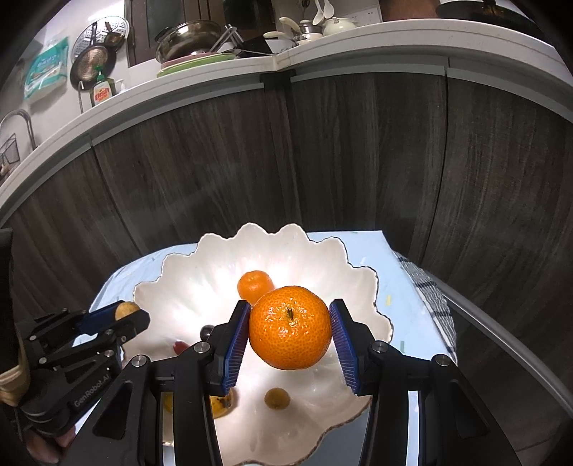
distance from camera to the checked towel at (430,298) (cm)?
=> Its depth is about 23.9 cm.
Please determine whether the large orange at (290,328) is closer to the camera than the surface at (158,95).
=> yes
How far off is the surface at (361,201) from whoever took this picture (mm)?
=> Looks like 402 mm.
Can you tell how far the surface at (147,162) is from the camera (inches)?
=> The depth is 14.0 in.
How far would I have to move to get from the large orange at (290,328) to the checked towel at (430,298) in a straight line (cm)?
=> ~23.2 cm
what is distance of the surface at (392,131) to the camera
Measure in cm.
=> Approximately 26.8 cm.
